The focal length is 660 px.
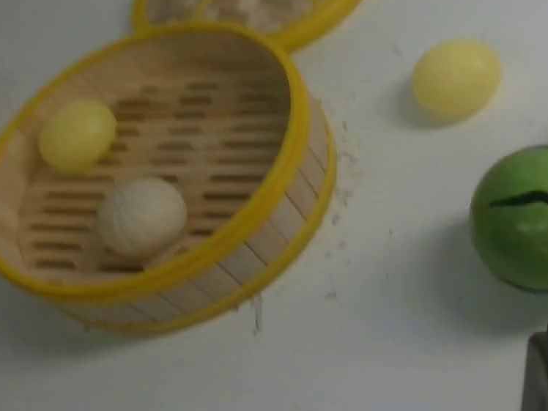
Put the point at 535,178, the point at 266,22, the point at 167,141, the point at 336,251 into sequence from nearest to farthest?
the point at 535,178, the point at 336,251, the point at 167,141, the point at 266,22

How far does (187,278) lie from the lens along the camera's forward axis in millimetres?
360

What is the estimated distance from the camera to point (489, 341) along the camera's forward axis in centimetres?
32.8

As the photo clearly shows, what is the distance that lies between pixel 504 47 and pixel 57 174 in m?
0.317

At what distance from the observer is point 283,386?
359 mm

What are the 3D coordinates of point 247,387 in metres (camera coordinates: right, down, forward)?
(-0.014, 0.100, 0.367)

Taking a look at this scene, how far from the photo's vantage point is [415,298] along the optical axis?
1.169ft

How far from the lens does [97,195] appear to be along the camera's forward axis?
459mm

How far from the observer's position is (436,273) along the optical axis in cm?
36.0

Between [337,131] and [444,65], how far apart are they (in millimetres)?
86

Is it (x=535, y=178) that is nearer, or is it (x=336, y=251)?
(x=535, y=178)

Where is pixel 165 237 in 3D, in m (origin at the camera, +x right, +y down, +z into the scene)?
(-0.062, 0.019, 0.391)

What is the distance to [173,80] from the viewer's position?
0.495 m

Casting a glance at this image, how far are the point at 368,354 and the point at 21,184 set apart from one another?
10.66 inches

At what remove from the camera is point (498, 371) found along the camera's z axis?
0.319 meters

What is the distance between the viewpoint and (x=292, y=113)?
0.376 metres

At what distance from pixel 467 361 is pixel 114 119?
292 millimetres

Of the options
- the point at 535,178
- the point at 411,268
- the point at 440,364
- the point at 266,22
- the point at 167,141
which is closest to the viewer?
the point at 535,178

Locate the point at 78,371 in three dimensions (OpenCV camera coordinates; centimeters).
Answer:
(-11.8, 10.1, 41.6)

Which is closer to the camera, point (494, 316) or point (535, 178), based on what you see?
point (535, 178)

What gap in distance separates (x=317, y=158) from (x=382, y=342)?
11.5 centimetres

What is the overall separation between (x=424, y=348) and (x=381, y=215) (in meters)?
0.089

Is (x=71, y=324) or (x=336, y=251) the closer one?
(x=336, y=251)
